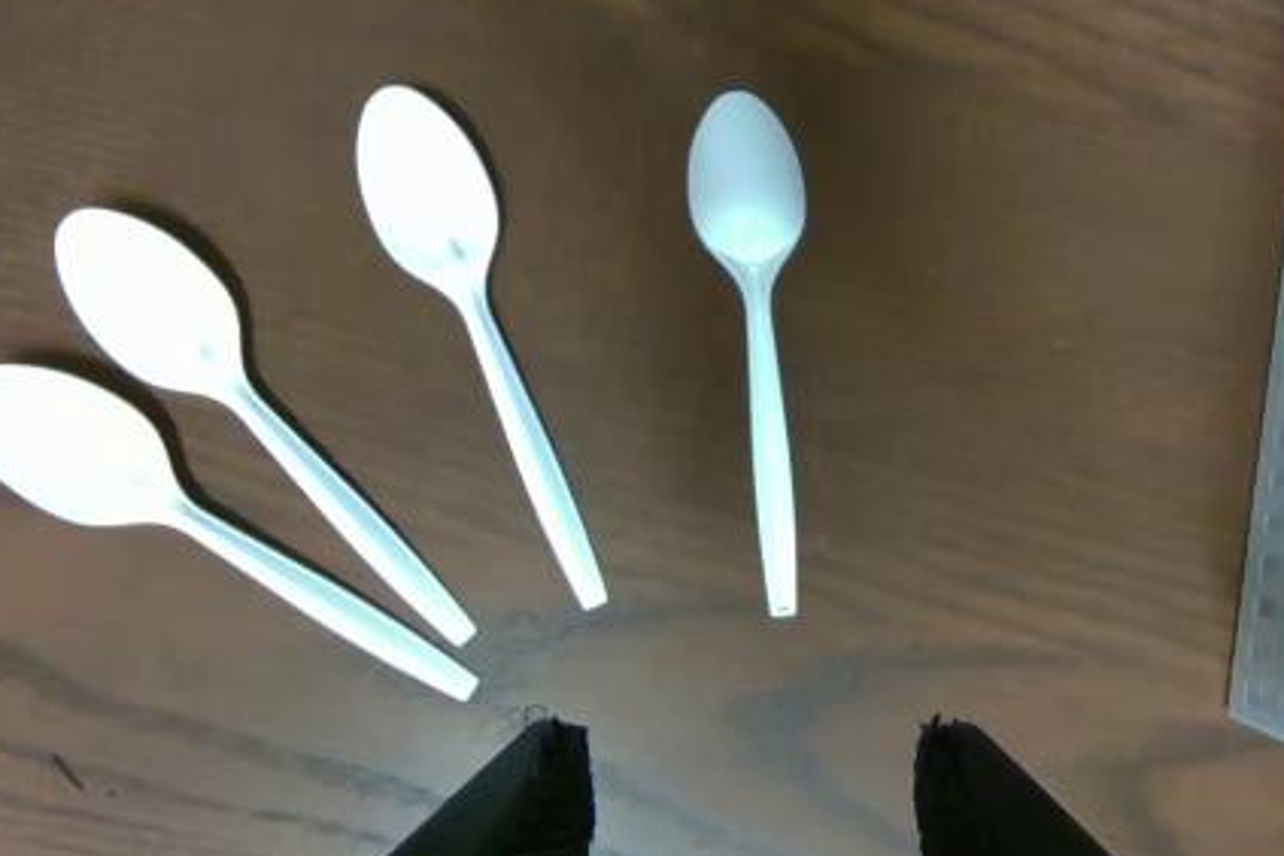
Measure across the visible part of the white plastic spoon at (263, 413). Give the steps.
Physical span ≈ 17.2 cm
Edge pixels: (67, 217), (475, 625)
Apparent span = √((475 - 67)² + (625 - 217)²) = 577 px
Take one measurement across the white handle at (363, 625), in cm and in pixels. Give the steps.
Physical span ≈ 10.0 cm
Edge pixels: (177, 517), (471, 687)
Apparent span = √((471 - 177)² + (687 - 517)²) = 340 px
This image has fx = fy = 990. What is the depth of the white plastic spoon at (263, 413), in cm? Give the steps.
Depth = focal length · physical span / apparent span = 990 · 17.2 / 577 = 29.5 cm
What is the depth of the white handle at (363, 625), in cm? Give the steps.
Depth = focal length · physical span / apparent span = 990 · 10.0 / 340 = 29.1 cm
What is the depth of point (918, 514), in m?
0.313
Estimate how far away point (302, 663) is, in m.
0.293
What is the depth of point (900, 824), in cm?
30.2
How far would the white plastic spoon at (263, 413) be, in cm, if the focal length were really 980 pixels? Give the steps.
Depth = focal length · physical span / apparent span = 980 · 17.2 / 577 = 29.2 cm
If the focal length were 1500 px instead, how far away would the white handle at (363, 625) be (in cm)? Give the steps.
Depth = focal length · physical span / apparent span = 1500 · 10.0 / 340 = 44.1 cm
